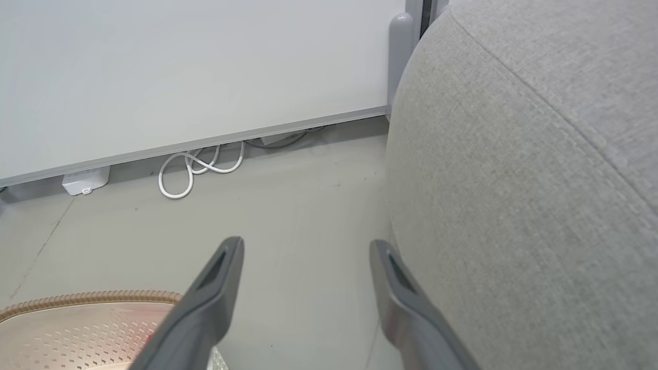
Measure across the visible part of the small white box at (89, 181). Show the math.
Physical span ≈ 9.8 cm
Opposite edges: (63, 186), (108, 178)
Span in the image = sqrt((108 - 63)^2 + (186 - 178)^2) = 46 px
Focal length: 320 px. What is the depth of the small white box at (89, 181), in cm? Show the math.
Depth = focal length * physical span / span in the image = 320 * 9.8 / 46 = 68.2 cm
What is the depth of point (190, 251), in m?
0.571
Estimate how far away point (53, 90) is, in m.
0.550
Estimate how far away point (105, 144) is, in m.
0.641
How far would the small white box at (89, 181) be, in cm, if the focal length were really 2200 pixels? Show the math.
Depth = focal length * physical span / span in the image = 2200 * 9.8 / 46 = 468.7 cm
